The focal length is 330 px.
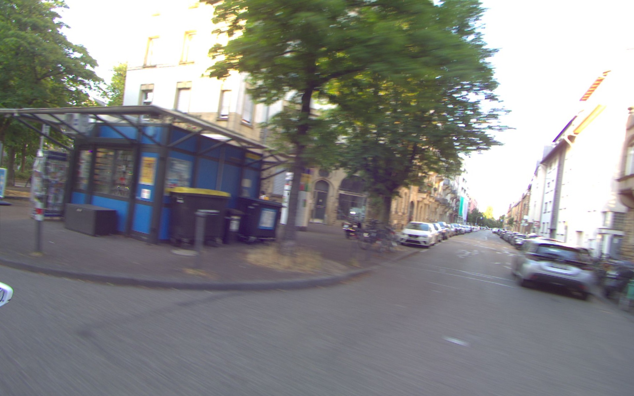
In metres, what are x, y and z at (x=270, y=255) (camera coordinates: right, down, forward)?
(-1.04, 1.01, 7.09)

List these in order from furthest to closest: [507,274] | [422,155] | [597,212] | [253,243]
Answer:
[597,212], [422,155], [507,274], [253,243]

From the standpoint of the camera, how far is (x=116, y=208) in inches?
315

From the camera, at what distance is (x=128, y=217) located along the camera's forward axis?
7617 millimetres

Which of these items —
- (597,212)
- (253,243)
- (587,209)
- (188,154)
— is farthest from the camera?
(587,209)

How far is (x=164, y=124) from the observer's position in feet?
23.8

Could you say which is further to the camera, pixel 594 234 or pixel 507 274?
pixel 594 234

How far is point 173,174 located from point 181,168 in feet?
0.82

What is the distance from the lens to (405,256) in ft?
43.4

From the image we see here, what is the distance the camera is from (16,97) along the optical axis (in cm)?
1224

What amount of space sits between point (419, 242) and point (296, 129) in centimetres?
1325

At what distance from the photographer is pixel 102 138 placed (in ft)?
26.4

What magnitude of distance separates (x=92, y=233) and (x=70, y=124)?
2.98m

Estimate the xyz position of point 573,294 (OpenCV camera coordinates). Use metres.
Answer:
(7.97, 2.63, 10.18)

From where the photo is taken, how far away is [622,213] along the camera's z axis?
75.0ft

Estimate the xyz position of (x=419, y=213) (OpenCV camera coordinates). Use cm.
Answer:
(1269, 83, 4086)

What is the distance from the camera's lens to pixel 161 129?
7.35 metres

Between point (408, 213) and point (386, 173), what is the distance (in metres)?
20.7

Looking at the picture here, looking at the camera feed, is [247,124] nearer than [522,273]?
No

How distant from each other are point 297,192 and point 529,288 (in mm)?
7671

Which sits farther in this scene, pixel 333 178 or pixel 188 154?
pixel 333 178

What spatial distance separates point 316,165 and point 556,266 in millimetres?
7366

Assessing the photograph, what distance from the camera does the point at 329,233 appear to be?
18111mm
